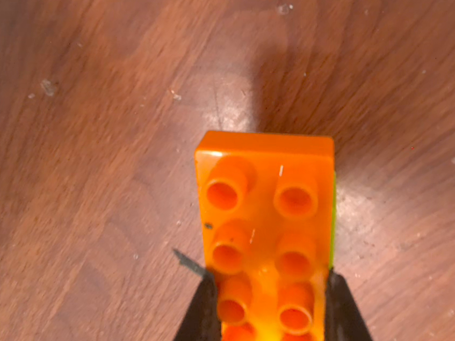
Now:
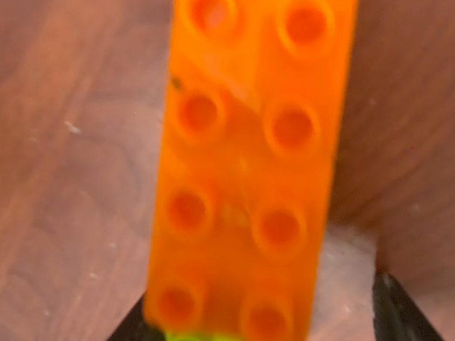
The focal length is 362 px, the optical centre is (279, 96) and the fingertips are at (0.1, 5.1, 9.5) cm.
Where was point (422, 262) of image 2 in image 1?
out of view
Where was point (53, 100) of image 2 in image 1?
[163, 72]
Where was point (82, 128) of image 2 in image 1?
[184, 96]
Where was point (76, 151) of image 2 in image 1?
[177, 115]
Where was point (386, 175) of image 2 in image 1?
[432, 133]
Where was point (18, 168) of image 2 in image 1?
[126, 130]
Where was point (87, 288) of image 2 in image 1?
[173, 233]
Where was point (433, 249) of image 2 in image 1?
out of view
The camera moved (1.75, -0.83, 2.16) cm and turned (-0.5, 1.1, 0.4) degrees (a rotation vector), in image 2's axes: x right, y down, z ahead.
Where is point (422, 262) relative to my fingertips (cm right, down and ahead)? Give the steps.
Same point in image 1: out of view, so can't triangulate
Depth by eye ≈ 9.1 cm
Right of the camera ≈ 3.6 cm
Down from the camera ≈ 3.9 cm
Offset = (right, down, depth) - fingertips = (3.6, 3.9, 9.1) - (0.1, 5.1, 9.5) = (3.5, -1.2, -0.4) cm
Would the fingertips close on that exact spot? maybe
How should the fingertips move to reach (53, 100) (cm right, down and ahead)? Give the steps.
Same point in image 1: (163, 72)
Lens distortion: small
Without the rotation = (163, 72) rotated by (0.5, -1.1, -0.4) degrees = (155, 70)
Parallax in x = 155 - 53 = 102 px
Pixels from centre = 155 - 279 = -124 px
Depth = (focal length * move right - pixels from centre * move ahead) / parallax = (362 * 1.75 - (-124) * 2.16) / 102 = (633.5 - (-267.84)) / 102 = 901.34 / 102 = 8.8 cm
Right of the camera = (x - centre x) * depth / focal length = (53 - 279) * 8.8 / 362 = -5.5 cm
Down from the camera = (y - centre y) * depth / focal length = (100 - 96) * 8.8 / 362 = 0.1 cm
Offset = (right, down, depth) - fingertips = (-5.5, 0.1, 8.8) - (0.1, 5.1, 9.5) = (-5.6, -5.0, -0.7) cm
Would the fingertips close on that exact spot? no
